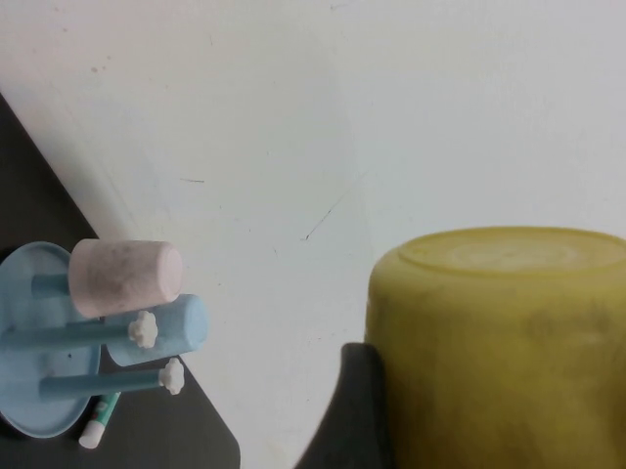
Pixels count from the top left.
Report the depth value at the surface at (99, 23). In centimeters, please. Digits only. 54.4
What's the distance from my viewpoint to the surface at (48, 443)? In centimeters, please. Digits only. 54.2
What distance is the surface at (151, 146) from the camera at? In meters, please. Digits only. 0.634
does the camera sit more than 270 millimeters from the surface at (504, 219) Yes
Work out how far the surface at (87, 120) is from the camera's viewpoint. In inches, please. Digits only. 24.3
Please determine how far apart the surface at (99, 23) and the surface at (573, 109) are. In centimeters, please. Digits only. 45.2
